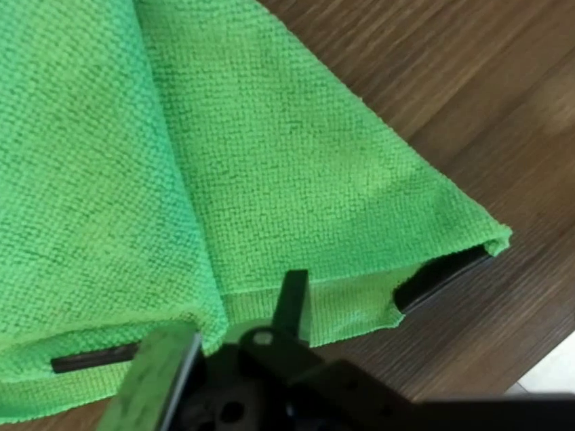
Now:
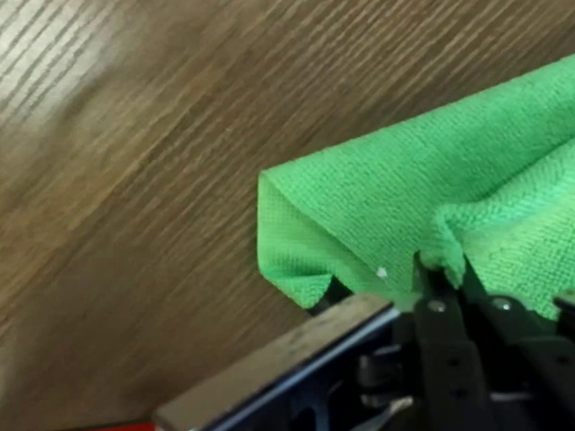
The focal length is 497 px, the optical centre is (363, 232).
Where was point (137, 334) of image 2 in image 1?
out of view
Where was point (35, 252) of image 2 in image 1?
out of view
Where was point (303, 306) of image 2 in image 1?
out of view
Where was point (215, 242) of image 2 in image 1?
out of view
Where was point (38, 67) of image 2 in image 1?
out of view
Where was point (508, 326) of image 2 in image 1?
on the gripper
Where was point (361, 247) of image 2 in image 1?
out of view
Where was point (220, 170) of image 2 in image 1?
out of view
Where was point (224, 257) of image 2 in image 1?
out of view
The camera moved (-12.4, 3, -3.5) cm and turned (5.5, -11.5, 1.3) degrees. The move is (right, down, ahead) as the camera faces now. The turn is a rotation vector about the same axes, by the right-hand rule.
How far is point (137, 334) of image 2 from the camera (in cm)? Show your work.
Same point in image 1: out of view, so can't triangulate
Estimated depth: about 21.5 cm
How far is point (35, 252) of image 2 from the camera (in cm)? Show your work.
Same point in image 1: out of view, so can't triangulate
Estimated depth: about 19.5 cm
